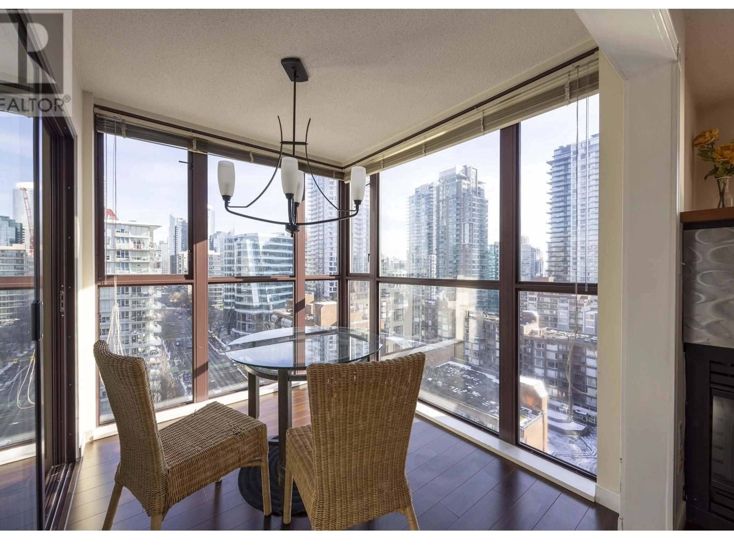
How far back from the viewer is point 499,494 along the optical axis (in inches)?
72.4

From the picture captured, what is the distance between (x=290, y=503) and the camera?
63.4 inches

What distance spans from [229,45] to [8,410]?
184 centimetres

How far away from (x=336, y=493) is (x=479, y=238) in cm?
190

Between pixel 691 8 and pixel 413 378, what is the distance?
1.58 meters

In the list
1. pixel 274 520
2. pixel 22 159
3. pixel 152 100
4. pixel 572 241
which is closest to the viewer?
pixel 22 159

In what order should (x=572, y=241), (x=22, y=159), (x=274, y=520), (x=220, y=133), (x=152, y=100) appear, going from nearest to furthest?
(x=22, y=159)
(x=274, y=520)
(x=572, y=241)
(x=152, y=100)
(x=220, y=133)

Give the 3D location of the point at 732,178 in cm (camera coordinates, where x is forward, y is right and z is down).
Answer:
(171, 193, -51)

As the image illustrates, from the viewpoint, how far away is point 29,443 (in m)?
1.25

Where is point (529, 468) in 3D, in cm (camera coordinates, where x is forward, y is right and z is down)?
(204, 100, 118)

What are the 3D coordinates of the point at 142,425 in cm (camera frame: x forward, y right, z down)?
(131, -87, 58)

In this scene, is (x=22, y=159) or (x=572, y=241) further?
(x=572, y=241)

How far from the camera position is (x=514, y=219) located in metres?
2.22

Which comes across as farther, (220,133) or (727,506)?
(220,133)

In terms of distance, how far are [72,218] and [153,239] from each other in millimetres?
662

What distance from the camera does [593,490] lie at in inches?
70.7

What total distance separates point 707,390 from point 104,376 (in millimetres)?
2435

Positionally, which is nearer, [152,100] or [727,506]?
[727,506]

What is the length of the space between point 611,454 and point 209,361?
9.70 ft

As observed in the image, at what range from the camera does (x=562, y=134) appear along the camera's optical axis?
2.01 metres

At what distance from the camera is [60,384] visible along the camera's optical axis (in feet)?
6.81

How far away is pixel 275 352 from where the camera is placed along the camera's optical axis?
196cm

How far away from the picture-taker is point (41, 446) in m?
1.36
